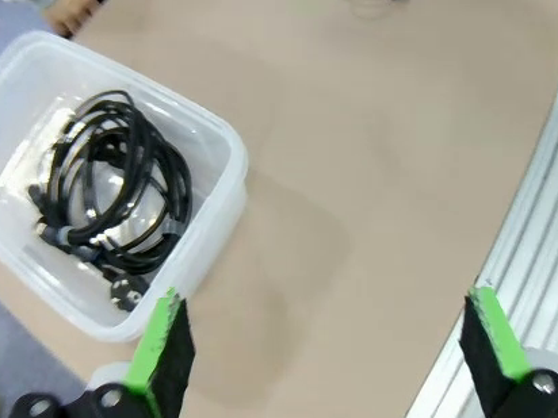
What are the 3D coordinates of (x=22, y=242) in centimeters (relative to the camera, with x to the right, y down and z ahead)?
(-28.7, 4.1, 49.8)

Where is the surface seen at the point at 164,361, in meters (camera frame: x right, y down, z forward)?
(-0.029, 0.039, 0.118)

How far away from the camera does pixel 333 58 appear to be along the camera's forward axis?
544 millimetres

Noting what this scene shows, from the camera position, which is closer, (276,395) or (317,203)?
(276,395)

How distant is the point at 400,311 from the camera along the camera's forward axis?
44.4cm

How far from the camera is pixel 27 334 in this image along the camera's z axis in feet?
4.783

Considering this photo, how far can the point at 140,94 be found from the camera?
45.3 cm

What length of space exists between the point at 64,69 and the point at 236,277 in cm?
30.3

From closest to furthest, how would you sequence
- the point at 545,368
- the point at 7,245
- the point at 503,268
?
1. the point at 545,368
2. the point at 7,245
3. the point at 503,268

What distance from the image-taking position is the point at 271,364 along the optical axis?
17.63 inches

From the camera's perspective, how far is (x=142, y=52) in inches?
23.35

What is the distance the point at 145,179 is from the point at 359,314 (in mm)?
235

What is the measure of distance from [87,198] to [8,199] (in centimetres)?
16.1

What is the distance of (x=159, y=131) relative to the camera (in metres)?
0.494

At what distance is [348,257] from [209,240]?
5.32 inches

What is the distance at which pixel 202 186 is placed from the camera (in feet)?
1.670

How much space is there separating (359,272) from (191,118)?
0.694 feet

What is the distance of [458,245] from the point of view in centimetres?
45.5

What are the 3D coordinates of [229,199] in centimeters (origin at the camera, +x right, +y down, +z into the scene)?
(-4.1, -0.8, 40.9)

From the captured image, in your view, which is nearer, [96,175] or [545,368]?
[545,368]

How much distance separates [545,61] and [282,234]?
36.8 cm

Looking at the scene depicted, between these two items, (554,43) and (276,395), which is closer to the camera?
(276,395)

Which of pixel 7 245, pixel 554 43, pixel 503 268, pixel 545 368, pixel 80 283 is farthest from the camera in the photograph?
pixel 503 268
